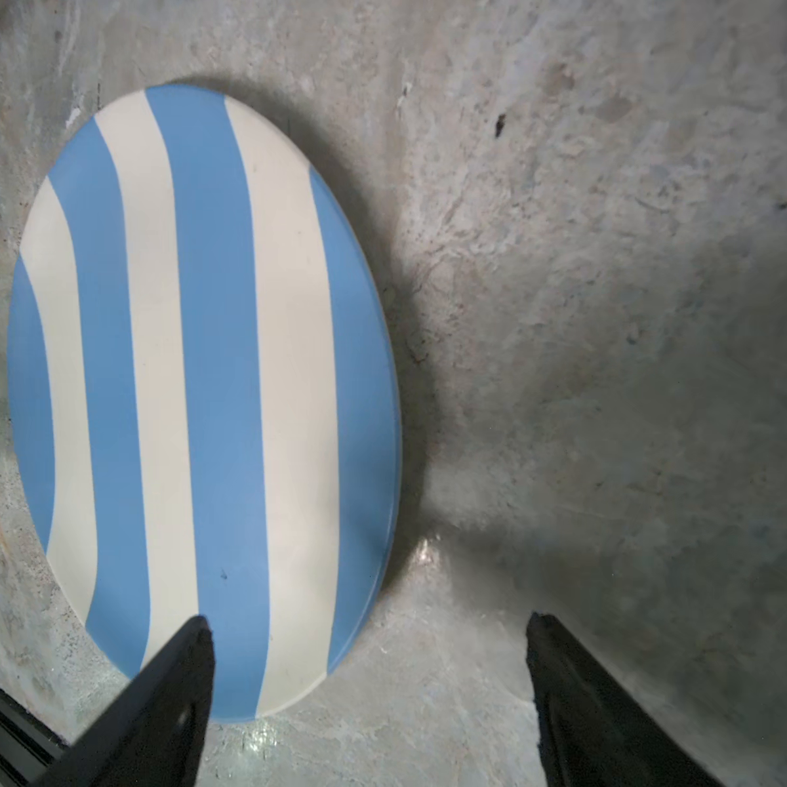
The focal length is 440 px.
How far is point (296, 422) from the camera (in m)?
0.13
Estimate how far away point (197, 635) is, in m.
0.09
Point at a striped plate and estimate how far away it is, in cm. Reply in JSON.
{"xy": [207, 430], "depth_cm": 14.9}
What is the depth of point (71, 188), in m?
0.17
